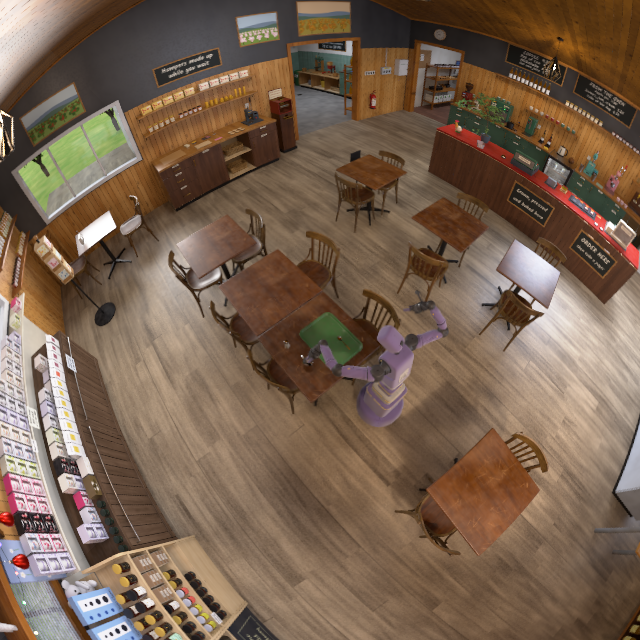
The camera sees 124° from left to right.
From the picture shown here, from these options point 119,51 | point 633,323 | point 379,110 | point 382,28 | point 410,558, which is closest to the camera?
point 410,558

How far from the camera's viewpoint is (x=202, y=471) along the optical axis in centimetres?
240.3

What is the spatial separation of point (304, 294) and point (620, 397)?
435.5 cm

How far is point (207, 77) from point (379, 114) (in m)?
4.733

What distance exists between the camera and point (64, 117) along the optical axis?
2352mm

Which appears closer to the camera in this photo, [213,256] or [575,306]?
[213,256]

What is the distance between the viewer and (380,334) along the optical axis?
1665 millimetres

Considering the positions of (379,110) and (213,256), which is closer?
(213,256)

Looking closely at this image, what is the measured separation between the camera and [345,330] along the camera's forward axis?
2.285 metres

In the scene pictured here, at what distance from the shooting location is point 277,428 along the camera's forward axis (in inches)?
103.28

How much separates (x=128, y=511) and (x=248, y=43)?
6.425 metres

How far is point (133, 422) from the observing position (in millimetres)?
2643

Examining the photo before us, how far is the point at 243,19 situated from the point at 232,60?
803 mm

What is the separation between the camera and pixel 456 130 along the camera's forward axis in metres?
3.931

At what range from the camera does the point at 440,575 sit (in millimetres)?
1785

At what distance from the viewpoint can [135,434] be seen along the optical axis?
2574mm

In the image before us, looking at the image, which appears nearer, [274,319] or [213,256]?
[274,319]

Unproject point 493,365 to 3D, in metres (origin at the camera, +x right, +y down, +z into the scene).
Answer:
(1.897, 0.497, 2.824)

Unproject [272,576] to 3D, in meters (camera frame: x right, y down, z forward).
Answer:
(-0.417, 2.250, 1.881)

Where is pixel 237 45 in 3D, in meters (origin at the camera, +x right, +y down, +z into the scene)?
(-1.374, -4.571, 3.271)

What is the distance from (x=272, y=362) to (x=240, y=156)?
4.532 m

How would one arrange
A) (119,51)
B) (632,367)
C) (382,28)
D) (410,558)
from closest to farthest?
(410,558) < (119,51) < (632,367) < (382,28)

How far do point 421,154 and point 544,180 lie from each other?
2.651 m
